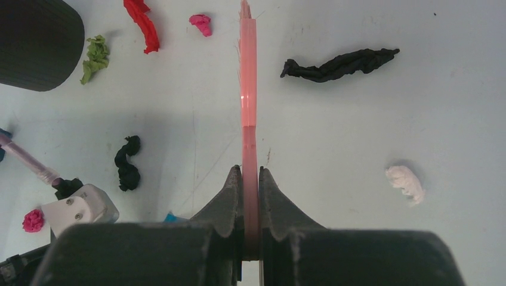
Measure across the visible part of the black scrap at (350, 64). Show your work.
Real span ≈ 13.7 cm
Edge pixels: (281, 74), (392, 59)
Apparent span = √((392 − 281)² + (74 − 59)²) = 112 px
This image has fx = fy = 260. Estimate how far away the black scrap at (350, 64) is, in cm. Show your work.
Depth = focal length × real span / apparent span = 260 × 13.7 / 112 = 31.8 cm
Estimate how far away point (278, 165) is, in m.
0.34
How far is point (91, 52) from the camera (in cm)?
45.0
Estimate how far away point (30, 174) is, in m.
0.49
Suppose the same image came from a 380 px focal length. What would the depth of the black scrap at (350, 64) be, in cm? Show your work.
Depth = focal length × real span / apparent span = 380 × 13.7 / 112 = 46.5 cm
